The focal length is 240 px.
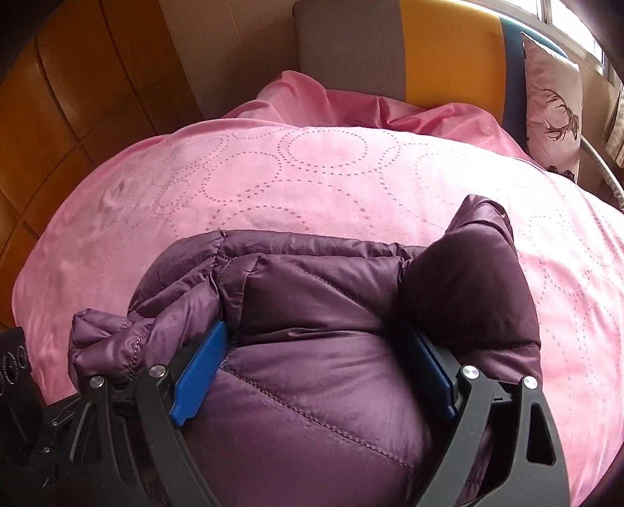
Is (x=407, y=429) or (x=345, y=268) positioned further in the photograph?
(x=345, y=268)

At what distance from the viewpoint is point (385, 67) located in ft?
1.73

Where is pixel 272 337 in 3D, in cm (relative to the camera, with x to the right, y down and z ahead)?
(-1.7, 3.5, 10.7)

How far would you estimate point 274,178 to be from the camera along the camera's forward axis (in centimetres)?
23.9

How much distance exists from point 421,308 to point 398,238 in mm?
86

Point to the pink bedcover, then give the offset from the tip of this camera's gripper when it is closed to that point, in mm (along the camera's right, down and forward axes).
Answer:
(312,176), offset (1, -121, 102)

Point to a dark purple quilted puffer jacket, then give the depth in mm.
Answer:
(312,312), 108 mm

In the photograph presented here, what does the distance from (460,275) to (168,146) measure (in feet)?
1.64

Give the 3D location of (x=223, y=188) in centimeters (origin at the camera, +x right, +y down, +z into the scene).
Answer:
(-9.5, -7.9, 24.5)

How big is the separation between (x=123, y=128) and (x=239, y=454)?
4.178 ft

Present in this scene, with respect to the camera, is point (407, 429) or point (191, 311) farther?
point (191, 311)

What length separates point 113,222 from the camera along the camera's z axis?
291mm

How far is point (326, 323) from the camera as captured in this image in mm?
105

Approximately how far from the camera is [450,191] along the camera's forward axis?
0.19 m

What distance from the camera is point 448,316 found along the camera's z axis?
0.288 ft

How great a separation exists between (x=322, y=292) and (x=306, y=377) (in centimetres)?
4.0

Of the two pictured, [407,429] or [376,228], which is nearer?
[407,429]

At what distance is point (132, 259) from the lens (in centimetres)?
21.8

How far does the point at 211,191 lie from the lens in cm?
24.7
